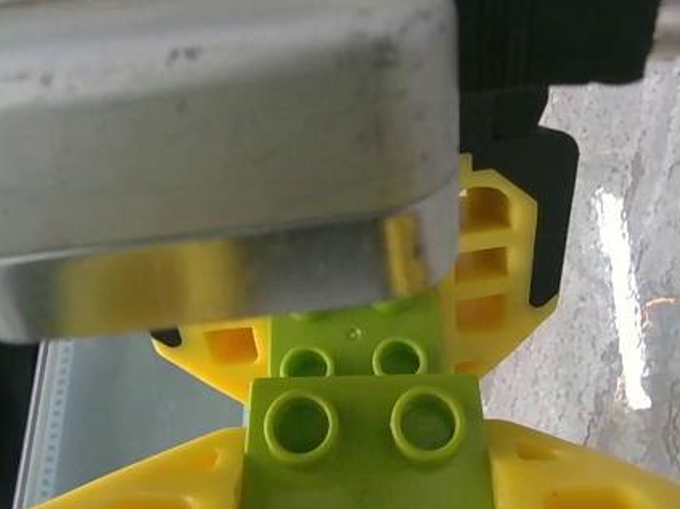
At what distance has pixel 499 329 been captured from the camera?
0.421 feet

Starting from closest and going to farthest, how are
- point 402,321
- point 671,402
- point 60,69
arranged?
point 60,69
point 402,321
point 671,402

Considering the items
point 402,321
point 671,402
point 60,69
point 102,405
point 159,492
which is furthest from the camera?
point 102,405

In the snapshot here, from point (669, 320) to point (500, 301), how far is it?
0.406 feet

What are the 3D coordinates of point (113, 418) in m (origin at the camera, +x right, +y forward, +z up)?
(-0.198, 0.562, -0.143)

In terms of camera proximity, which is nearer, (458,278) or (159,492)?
(159,492)

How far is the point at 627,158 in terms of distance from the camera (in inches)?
9.44

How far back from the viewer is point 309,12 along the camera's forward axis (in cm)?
3.6

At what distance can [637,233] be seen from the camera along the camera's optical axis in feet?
0.76

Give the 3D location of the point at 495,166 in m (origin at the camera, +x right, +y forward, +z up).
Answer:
(0.027, 0.106, 0.015)

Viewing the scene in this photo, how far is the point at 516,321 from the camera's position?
0.13m

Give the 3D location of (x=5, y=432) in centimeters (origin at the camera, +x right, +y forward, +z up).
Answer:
(-48.0, 92.5, -25.6)

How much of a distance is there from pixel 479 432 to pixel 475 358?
0.05 metres

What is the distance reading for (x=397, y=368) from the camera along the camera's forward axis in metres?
0.11

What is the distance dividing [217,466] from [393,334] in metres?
0.04

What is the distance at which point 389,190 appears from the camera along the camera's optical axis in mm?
43

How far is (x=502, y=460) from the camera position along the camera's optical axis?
0.261ft

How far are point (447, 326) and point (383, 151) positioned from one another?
91mm

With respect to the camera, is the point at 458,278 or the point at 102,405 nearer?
the point at 458,278

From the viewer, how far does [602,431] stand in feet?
0.75

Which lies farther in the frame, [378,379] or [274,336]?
[274,336]
